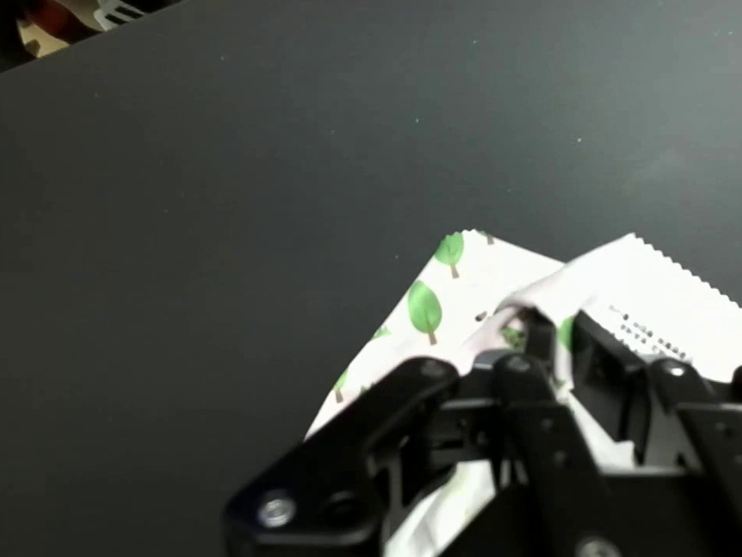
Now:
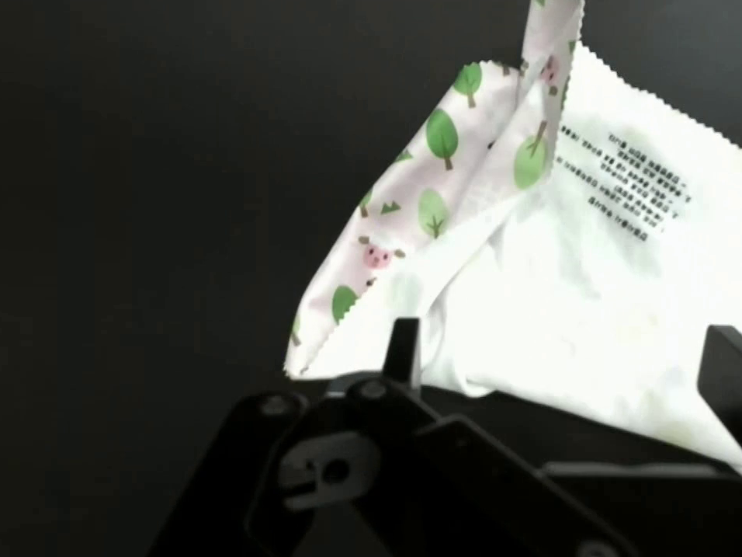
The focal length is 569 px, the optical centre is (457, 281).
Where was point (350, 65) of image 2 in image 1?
[318, 242]
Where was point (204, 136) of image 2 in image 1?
[157, 322]
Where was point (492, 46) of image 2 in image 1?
[469, 217]
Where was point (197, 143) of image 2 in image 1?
[149, 330]
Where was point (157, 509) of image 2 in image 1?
out of view
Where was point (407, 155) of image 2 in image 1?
[383, 336]
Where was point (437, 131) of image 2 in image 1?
[415, 308]
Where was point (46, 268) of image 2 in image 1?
out of view
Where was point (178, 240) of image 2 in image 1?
[121, 442]
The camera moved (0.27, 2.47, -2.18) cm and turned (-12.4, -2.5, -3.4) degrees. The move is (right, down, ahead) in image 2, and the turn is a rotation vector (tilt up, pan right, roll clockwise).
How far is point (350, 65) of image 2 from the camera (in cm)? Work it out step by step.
Match in image 1: (318, 242)
Lens distortion: small
With the camera's turn undone = (318, 242) rotated by (12.4, 2.5, 3.4) degrees = (345, 108)
Parallax in y = 108 - 65 = 43 px
Pixels from centre = 108 - 281 = -173 px
Depth = (focal length · move down - pixels from centre · move ahead) / parallax = (569 · 2.47 - (-173) · (-2.18)) / 43 = (1405.43 - 377.14) / 43 = 1028.29 / 43 = 23.9 cm
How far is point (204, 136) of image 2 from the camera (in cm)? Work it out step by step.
Match in image 1: (157, 322)
Lens distortion: small
With the camera's turn undone = (157, 322) rotated by (12.4, 2.5, 3.4) degrees = (187, 182)
Parallax in y = 182 - 136 = 46 px
Pixels from centre = 182 - 281 = -99 px
Depth = (focal length · move down - pixels from centre · move ahead) / parallax = (569 · 2.47 - (-99) · (-2.18)) / 46 = (1405.43 - 215.82) / 46 = 1189.61 / 46 = 25.9 cm
